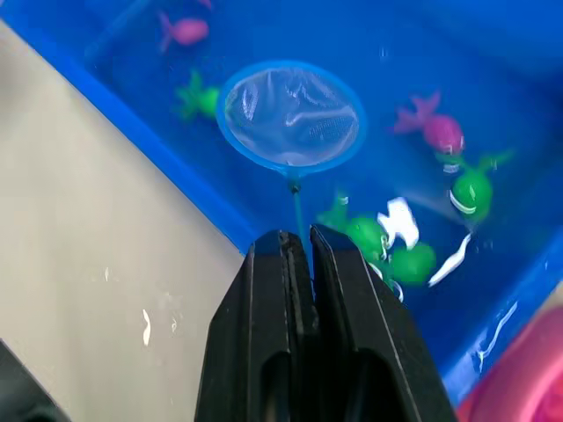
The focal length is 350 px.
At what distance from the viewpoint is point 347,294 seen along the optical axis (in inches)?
2.50

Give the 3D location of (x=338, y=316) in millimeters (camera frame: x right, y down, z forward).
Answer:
(10, 19, 61)

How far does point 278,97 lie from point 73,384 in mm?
209

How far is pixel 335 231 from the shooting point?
85mm

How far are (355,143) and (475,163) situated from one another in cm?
7.3

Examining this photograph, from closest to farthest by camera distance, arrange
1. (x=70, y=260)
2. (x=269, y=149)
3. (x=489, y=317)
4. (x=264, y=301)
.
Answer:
1. (x=264, y=301)
2. (x=489, y=317)
3. (x=269, y=149)
4. (x=70, y=260)

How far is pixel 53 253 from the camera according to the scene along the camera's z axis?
236mm

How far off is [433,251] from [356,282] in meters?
0.129

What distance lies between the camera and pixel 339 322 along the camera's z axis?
0.061 meters

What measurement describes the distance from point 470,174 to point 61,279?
26.3cm

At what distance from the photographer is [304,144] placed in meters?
0.171

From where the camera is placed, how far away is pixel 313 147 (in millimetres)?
171

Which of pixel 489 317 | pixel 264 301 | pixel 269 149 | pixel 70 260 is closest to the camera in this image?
pixel 264 301

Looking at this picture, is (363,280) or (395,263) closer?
(363,280)

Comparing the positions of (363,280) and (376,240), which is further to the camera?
(376,240)

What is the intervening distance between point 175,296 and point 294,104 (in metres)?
0.135

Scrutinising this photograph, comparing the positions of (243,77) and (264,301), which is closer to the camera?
(264,301)

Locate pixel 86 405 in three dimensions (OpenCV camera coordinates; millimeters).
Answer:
(-116, 117, 202)

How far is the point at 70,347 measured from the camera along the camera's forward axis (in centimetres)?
21.6

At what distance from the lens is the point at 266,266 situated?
0.070m

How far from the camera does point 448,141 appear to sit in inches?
7.36

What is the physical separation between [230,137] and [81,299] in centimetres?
15.4

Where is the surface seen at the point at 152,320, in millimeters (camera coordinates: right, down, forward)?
(-80, 69, 213)
